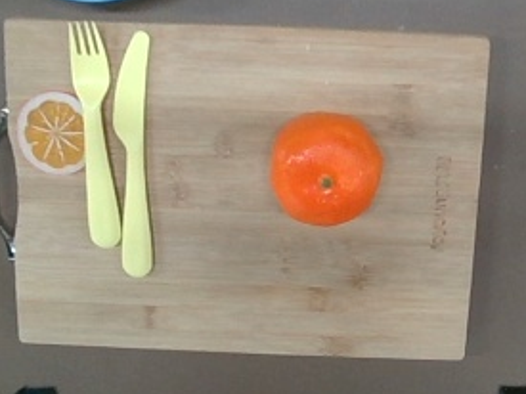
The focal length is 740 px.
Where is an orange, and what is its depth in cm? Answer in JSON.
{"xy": [328, 169], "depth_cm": 46.0}
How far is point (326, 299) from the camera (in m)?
0.537
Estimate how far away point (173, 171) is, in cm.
51.9
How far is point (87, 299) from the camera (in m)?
0.538
